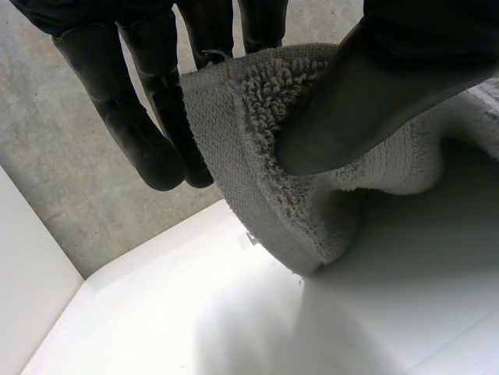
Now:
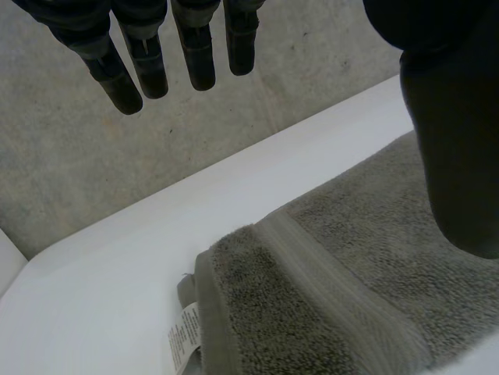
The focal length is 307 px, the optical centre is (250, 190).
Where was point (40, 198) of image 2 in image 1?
[95, 219]
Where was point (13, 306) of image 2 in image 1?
[75, 317]
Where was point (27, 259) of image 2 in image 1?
[84, 278]
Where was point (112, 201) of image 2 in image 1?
[160, 221]
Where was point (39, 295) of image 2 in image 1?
[97, 306]
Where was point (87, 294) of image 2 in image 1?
[142, 301]
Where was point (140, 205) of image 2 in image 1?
[186, 223]
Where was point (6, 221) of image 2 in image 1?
[66, 242]
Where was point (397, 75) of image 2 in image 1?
hidden
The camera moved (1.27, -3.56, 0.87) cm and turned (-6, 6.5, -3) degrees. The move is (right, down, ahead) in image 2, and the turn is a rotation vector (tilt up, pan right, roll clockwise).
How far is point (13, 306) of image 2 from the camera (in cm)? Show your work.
Match in image 1: (75, 317)
Lens distortion: small
Corrected for the turn = (75, 317) rotated by (6, -6.5, 3) degrees = (27, 278)
Shift in y = 278 − 306 = -28 px
Pixels from centre = 278 − 190 = 88 px
Depth = (focal length × move down − pixels from centre × move ahead) / shift = (307 × (-3.56) − 88 × 0.87) / (-28) = (-1092.92 − 76.56) / (-28) = -1169.48 / (-28) = 41.8 cm
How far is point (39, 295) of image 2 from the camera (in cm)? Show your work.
Match in image 1: (97, 306)
Lens distortion: small
Corrected for the turn = (97, 306) rotated by (6, -6.5, 3) degrees = (51, 268)
Shift in y = 268 − 295 = -27 px
Pixels from centre = 268 − 190 = 78 px
Depth = (focal length × move down − pixels from centre × move ahead) / shift = (307 × (-3.56) − 78 × 0.87) / (-27) = (-1092.92 − 67.86) / (-27) = -1160.78 / (-27) = 43.0 cm
